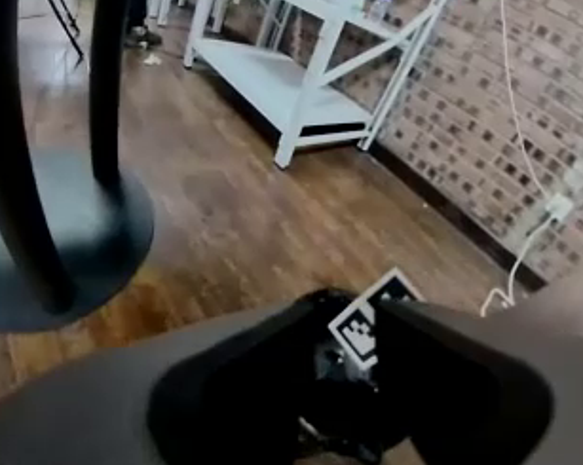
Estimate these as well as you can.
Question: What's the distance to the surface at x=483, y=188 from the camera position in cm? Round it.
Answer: The z-distance from the camera to the surface at x=483, y=188 is 104cm.

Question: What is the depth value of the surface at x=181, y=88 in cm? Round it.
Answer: Seen from the camera, the surface at x=181, y=88 lies at a depth of 125cm.

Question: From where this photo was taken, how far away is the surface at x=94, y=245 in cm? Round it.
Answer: The range from the camera to the surface at x=94, y=245 is 62cm.

